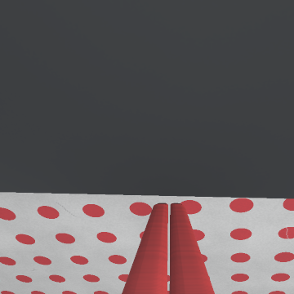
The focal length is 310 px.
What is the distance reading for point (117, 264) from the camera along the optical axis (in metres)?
0.16

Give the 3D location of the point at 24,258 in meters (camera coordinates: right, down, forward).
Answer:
(-0.063, 0.058, 0.166)

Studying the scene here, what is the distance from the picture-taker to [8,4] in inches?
2.73

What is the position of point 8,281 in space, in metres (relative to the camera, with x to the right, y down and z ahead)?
(-0.080, 0.078, 0.187)

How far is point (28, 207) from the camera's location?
0.442ft

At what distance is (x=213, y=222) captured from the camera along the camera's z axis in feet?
0.42

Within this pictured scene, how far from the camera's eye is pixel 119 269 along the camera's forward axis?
0.16 meters

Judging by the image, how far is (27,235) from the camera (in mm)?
150

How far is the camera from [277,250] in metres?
0.14

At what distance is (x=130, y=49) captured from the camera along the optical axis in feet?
0.24
